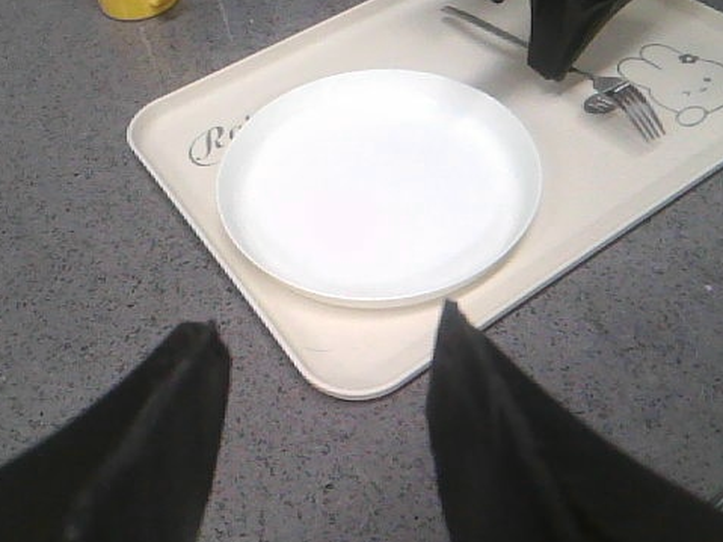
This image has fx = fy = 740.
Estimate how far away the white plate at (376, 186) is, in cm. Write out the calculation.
Actual size ≈ 18.1 cm
Edges: (218, 187), (541, 187)
Apparent size = 541 - 218 = 323 px
Distance from the camera = focal length × actual size / apparent size = 740 × 18.1 / 323 = 41.5 cm
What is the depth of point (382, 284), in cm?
38.3
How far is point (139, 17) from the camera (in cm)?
59.2
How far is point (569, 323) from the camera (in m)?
0.364
